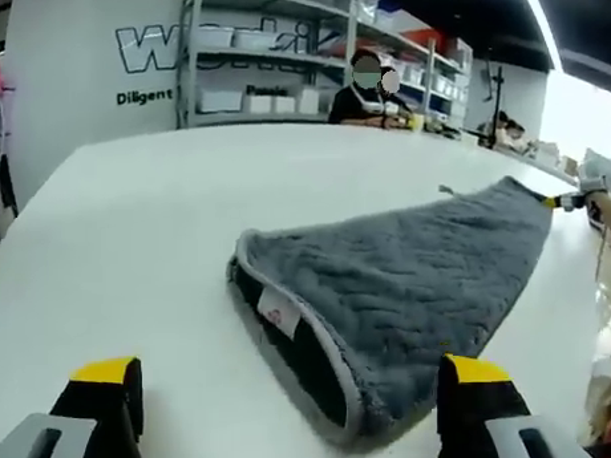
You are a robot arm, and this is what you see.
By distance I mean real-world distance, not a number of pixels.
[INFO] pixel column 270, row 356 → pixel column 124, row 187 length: 39cm.
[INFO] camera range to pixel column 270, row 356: 15cm.
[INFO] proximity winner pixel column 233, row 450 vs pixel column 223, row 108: Pixel column 233, row 450.
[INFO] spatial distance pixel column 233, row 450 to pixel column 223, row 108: 261cm.
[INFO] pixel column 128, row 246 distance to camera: 24cm.
